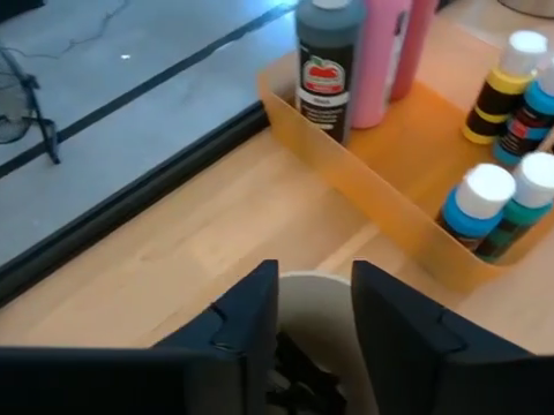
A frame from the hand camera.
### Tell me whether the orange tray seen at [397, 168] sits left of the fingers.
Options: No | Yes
No

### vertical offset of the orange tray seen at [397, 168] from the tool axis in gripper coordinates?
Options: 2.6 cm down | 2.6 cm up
2.6 cm down

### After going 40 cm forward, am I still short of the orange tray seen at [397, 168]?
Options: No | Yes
No

